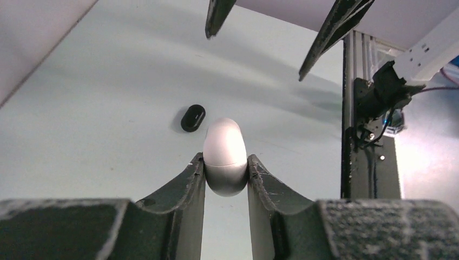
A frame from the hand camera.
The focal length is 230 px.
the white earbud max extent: 4.5 cm
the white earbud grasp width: 2.3 cm
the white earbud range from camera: 12.0 cm
